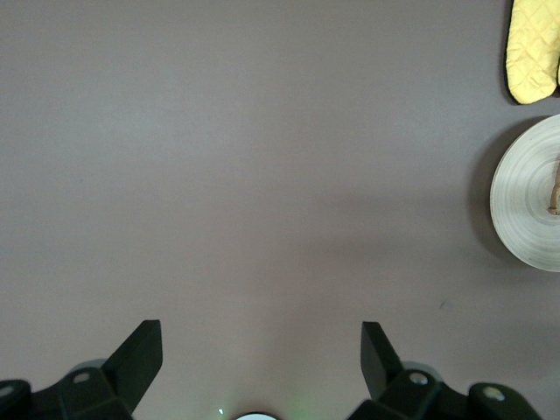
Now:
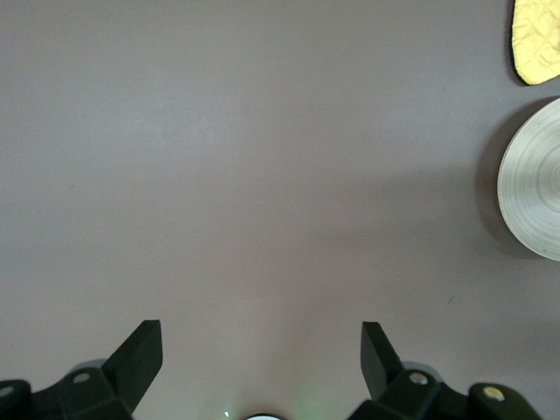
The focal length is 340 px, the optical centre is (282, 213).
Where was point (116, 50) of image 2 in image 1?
[132, 51]
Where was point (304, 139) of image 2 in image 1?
[309, 145]
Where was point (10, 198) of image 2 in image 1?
[17, 189]
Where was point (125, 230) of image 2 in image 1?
[130, 226]
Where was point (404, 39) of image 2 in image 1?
[407, 55]
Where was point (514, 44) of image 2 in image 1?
[508, 65]
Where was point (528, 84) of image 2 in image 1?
[519, 103]
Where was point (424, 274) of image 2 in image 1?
[418, 279]
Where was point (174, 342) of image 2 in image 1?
[172, 338]
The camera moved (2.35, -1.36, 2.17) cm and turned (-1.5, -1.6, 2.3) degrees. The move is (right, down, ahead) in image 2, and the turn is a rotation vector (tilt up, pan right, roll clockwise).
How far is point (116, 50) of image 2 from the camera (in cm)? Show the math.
In image 1: (132, 51)
Lens distortion: small
Without the rotation = (132, 51) rotated by (1.5, 1.6, -2.3) degrees = (135, 48)
Shift in x = 135 - 116 = 19 px
Pixels from centre = 135 - 282 = -147 px
Depth = (focal length · move right - pixels from centre · move ahead) / shift = (340 · 2.35 - (-147) · 2.17) / 19 = (799 - (-318.99)) / 19 = 1117.99 / 19 = 58.8 cm
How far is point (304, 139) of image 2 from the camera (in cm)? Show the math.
In image 1: (309, 145)
Lens distortion: small
Without the rotation = (309, 145) rotated by (1.5, 1.6, -2.3) degrees = (316, 134)
Shift in x = 316 - 304 = 12 px
Pixels from centre = 316 - 282 = 34 px
Depth = (focal length · move right - pixels from centre · move ahead) / shift = (340 · 2.35 - 34 · 2.17) / 12 = (799 - 73.78) / 12 = 725.22 / 12 = 60.4 cm
